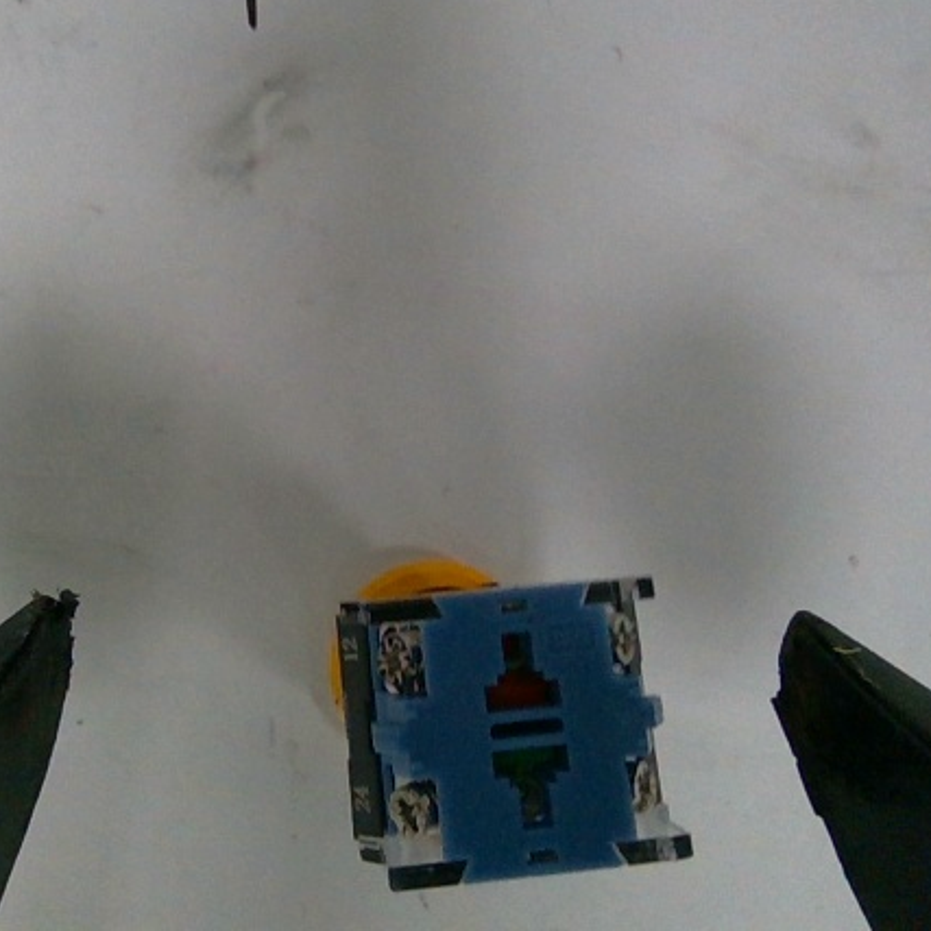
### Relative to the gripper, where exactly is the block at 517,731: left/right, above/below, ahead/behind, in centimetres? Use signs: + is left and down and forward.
-1.1, +0.6, -1.3

